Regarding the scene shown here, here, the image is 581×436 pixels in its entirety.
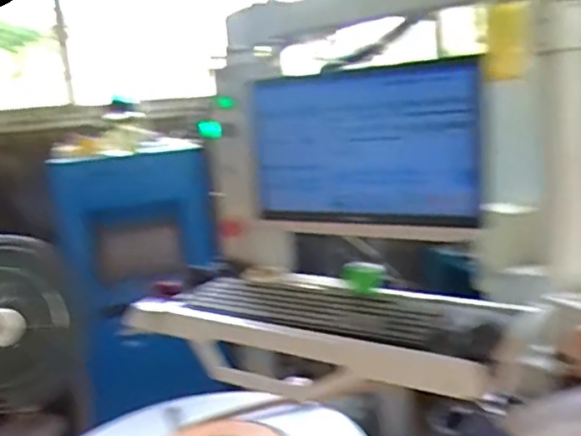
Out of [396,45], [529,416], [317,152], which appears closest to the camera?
[529,416]

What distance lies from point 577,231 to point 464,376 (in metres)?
0.343

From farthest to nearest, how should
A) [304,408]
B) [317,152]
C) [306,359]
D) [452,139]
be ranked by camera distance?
1. [304,408]
2. [317,152]
3. [452,139]
4. [306,359]

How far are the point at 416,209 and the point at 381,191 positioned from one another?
70 mm

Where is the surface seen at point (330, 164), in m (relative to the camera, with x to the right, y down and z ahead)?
(0.075, -0.099, 1.109)

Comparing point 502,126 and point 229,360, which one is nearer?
point 229,360

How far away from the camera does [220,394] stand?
1.378m

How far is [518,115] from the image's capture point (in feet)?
3.899

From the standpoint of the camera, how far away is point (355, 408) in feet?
6.862

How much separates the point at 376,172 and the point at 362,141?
0.063 m

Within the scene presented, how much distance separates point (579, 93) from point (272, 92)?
525mm

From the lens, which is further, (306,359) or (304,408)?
(304,408)

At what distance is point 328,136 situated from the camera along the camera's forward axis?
1.112 meters

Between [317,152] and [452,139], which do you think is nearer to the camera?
[452,139]

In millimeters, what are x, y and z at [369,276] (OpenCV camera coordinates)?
(133, 98, 1006)

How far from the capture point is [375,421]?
2.073m

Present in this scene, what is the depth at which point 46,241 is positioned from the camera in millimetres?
1669

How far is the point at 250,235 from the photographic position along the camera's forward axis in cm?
129.1

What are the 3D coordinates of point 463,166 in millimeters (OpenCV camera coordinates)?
(299, -89, 1027)

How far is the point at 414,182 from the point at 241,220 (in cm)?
39.7

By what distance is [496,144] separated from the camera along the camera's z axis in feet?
3.985

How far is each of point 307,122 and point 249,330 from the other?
1.392ft

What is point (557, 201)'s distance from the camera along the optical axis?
3.022 feet
